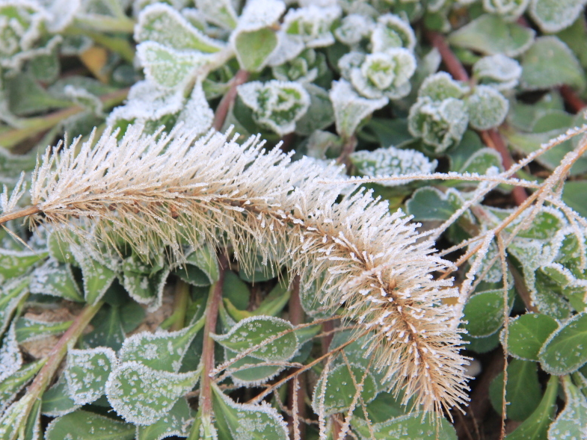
[INFO] distance from camera to the frost-covered leaf at pixel (x=144, y=397): 12 centimetres
[INFO] the frost-covered leaf at pixel (x=144, y=397) width estimate: 1 centimetre
